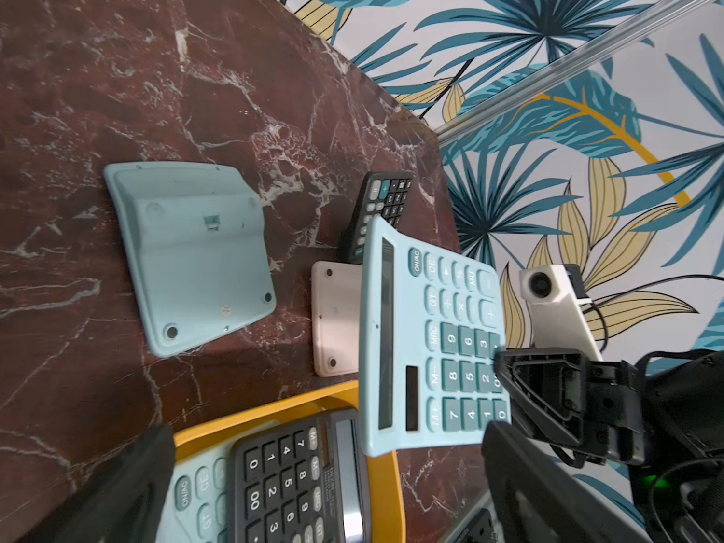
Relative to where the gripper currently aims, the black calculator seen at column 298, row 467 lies 2.4 cm left and 17.9 cm down.
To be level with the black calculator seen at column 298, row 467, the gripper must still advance 10.0 cm.
